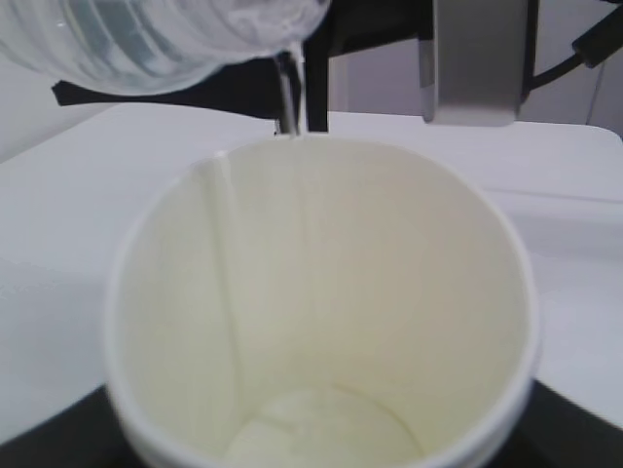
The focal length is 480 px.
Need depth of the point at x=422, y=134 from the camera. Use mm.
503 mm
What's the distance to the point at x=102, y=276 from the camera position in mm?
307 mm
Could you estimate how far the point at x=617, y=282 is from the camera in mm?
282 mm
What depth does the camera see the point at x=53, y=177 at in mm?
440 mm
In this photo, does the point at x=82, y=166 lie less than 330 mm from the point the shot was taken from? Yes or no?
No
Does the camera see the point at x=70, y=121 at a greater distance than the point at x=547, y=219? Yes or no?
Yes
